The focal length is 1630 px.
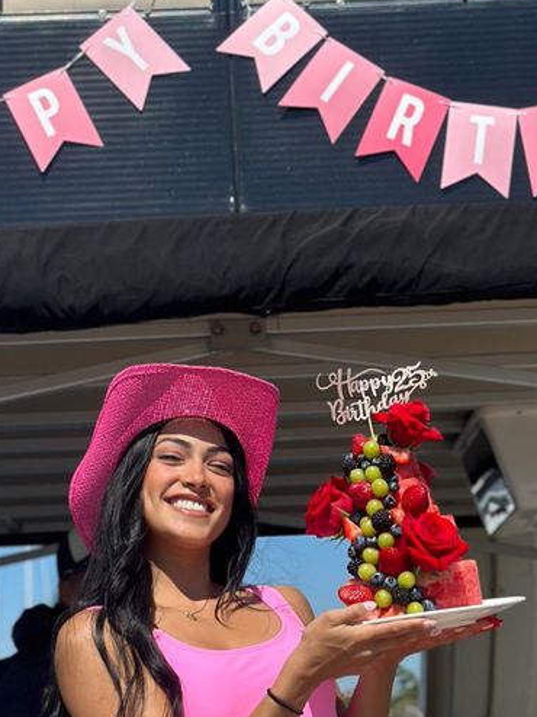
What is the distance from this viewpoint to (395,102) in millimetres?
4511

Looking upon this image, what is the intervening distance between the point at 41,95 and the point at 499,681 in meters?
5.51

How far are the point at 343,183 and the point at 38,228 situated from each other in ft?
4.20

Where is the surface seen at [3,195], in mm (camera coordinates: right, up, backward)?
(-722, 445, -4412)

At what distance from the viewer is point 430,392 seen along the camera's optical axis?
5.35 metres

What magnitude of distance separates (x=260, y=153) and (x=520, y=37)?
85 centimetres

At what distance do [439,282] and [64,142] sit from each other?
1.47m

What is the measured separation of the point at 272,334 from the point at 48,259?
790 millimetres

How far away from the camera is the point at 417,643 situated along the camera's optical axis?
2.06 meters

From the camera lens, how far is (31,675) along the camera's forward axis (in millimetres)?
4682

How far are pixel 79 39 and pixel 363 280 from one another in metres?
1.62

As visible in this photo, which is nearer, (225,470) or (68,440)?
(225,470)

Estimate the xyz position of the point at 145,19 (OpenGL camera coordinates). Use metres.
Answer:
(-0.35, 0.97, -4.62)

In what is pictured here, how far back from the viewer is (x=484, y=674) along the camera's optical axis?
8.99 metres

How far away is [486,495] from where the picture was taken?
5876 mm

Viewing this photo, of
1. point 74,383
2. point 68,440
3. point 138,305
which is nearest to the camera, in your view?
point 138,305

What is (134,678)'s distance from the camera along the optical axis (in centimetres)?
219

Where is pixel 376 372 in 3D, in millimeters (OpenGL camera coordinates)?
(195, -25, -2958)

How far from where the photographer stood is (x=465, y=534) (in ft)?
24.8

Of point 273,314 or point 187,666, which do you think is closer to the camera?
point 187,666

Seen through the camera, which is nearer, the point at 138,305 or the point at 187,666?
the point at 187,666

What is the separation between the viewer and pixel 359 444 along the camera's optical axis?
2.24m

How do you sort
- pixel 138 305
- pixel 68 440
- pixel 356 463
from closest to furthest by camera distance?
1. pixel 356 463
2. pixel 138 305
3. pixel 68 440
